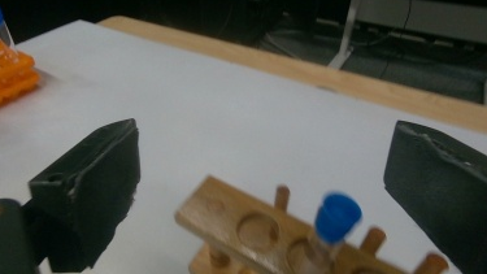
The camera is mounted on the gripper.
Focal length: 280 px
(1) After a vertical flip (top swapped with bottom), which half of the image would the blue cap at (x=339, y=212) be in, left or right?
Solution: right
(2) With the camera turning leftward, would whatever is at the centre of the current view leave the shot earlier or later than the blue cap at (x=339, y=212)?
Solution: later
